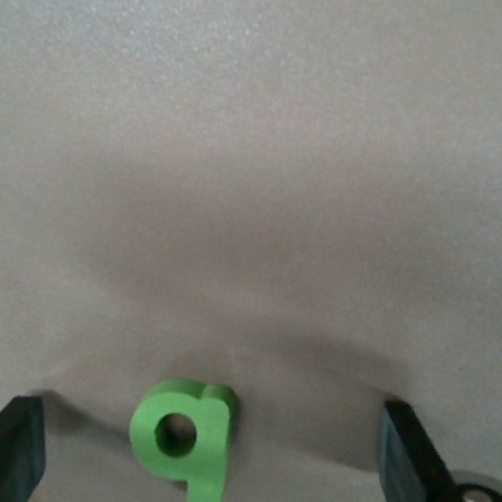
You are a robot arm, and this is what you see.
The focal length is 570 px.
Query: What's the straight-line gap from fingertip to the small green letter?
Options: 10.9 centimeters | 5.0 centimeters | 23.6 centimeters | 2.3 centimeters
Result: 2.3 centimeters
